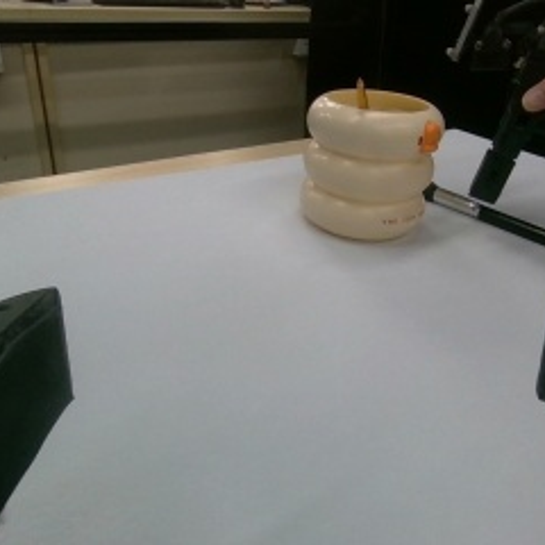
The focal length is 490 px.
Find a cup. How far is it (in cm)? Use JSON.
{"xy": [371, 164], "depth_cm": 35.4}
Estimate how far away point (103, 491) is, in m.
0.19
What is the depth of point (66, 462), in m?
0.20
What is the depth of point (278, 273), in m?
0.34
